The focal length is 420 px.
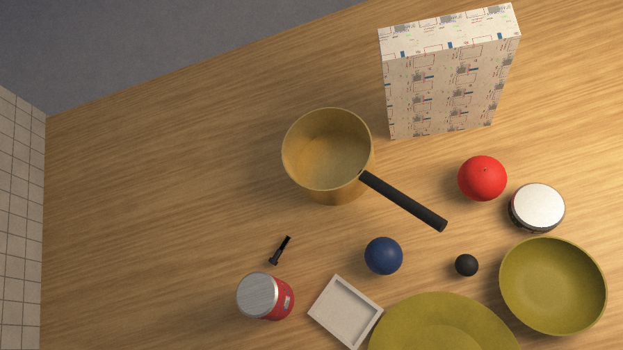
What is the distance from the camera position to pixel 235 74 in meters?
1.01

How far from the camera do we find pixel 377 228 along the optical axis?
31.32 inches

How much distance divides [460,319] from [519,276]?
0.12 meters

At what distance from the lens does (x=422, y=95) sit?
2.322 feet

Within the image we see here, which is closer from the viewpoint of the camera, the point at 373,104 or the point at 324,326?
the point at 324,326

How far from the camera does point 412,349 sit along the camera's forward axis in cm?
70.3

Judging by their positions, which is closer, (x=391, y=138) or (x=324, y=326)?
(x=324, y=326)

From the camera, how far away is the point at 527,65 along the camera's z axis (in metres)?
0.85

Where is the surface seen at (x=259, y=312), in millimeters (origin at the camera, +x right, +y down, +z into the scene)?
(-84, 220, 676)

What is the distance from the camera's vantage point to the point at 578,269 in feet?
2.25

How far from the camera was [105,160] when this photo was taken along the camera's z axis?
1.00m

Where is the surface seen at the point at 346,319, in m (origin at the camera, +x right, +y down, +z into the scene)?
(0.062, 0.254, 0.745)

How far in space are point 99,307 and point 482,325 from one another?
2.396 feet

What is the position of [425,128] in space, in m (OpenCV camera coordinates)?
(0.220, -0.090, 0.814)

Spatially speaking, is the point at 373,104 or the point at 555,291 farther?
the point at 373,104

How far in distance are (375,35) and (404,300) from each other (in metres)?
0.58

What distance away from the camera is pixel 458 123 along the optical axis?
0.81 meters

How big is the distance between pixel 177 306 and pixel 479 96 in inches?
26.76

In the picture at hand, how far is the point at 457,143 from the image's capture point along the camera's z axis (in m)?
0.82

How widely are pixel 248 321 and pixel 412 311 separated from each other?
0.30 m

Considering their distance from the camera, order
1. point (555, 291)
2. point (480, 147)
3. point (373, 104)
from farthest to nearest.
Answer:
point (373, 104) → point (480, 147) → point (555, 291)

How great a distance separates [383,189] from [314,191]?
0.404 feet

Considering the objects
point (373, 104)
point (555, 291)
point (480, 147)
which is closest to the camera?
point (555, 291)
